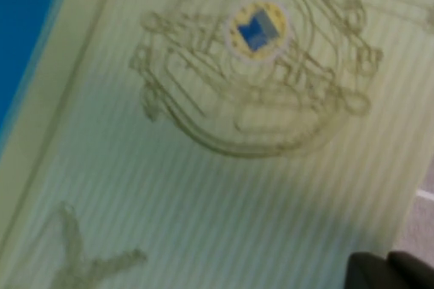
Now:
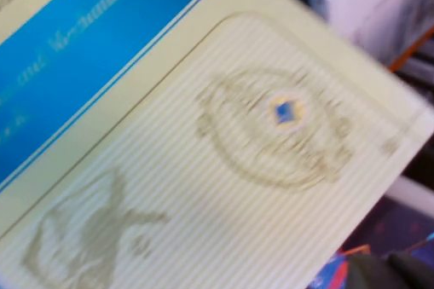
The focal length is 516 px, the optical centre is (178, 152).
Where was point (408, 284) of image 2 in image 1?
on the gripper
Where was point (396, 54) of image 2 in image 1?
out of view
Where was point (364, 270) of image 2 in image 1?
on the gripper
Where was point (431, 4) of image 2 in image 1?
out of view
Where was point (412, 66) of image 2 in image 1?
out of view
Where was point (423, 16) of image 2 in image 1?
out of view
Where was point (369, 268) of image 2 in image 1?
on the gripper
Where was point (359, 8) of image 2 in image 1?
out of view
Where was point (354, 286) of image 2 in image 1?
on the gripper
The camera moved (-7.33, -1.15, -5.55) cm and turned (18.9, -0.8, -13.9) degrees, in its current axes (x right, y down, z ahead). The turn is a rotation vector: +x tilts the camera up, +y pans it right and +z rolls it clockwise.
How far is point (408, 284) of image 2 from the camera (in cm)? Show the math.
Same point in image 1: it moves with the camera, so can't triangulate
Estimated depth ≈ 9.9 cm
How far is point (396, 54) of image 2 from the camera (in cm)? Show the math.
Same point in image 1: out of view, so can't triangulate
Estimated depth ≈ 37.8 cm
